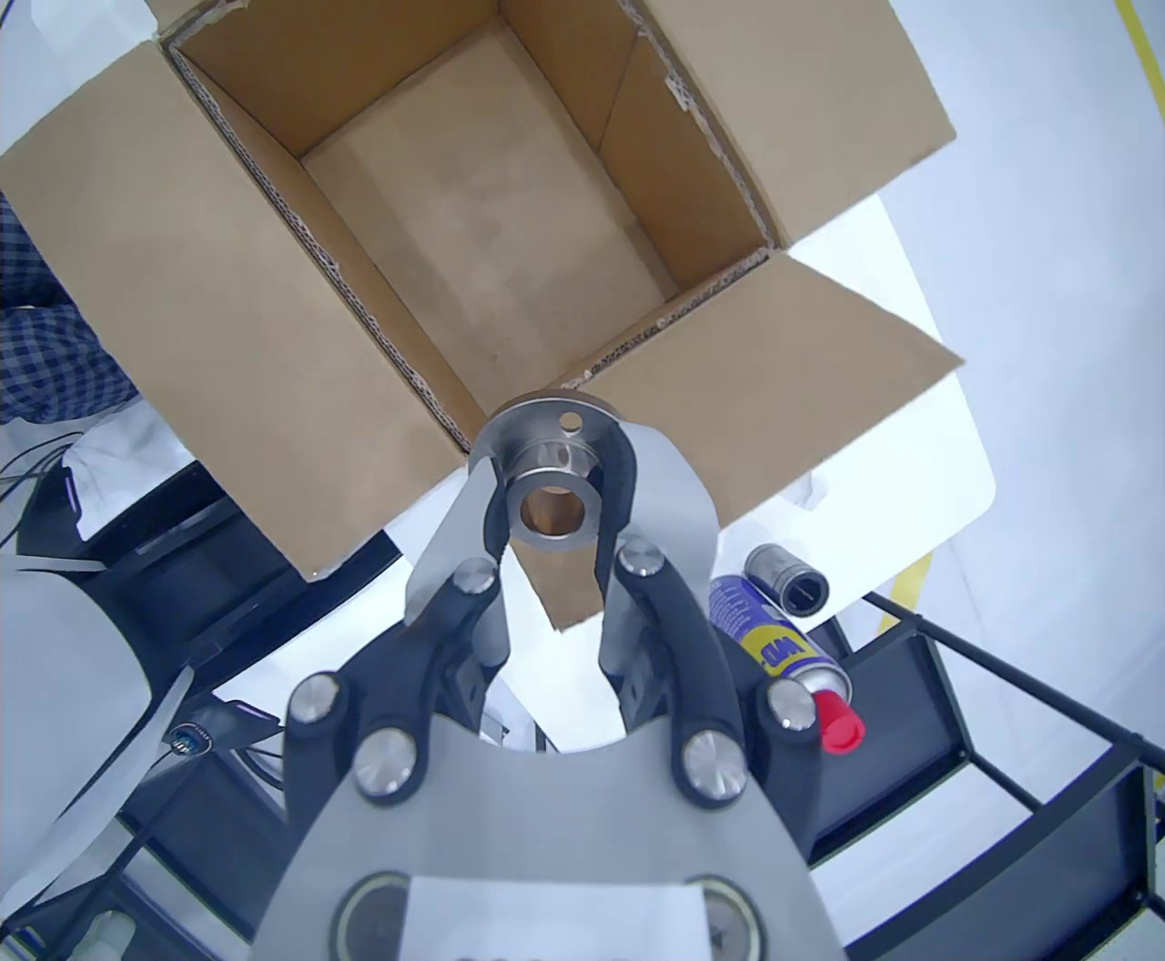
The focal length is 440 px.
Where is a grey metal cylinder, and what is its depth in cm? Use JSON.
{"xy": [795, 585], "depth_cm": 42.4}
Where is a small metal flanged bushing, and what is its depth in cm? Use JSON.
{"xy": [540, 439], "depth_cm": 12.6}
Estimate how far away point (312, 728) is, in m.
0.067
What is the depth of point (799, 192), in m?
0.247
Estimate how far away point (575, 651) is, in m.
0.477
